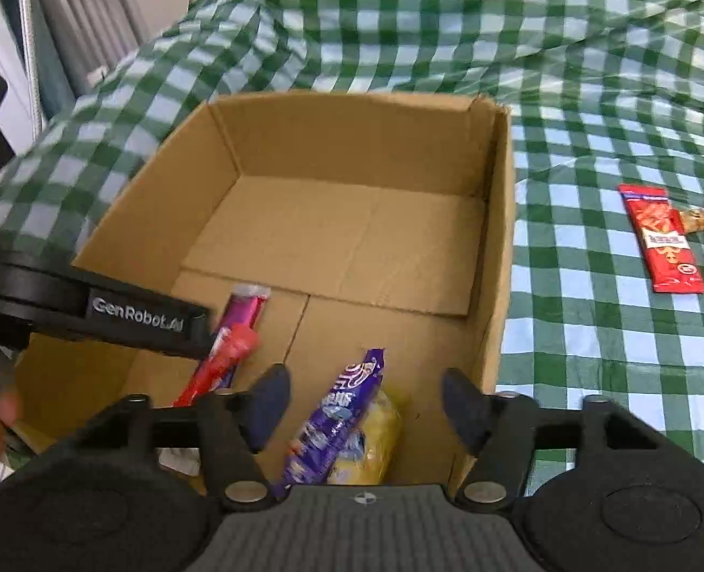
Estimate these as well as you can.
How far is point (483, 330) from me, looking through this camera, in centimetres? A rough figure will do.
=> About 21 centimetres from the camera.
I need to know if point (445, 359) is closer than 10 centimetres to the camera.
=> No
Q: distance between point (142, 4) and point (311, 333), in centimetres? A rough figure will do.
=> That's roughly 98 centimetres.
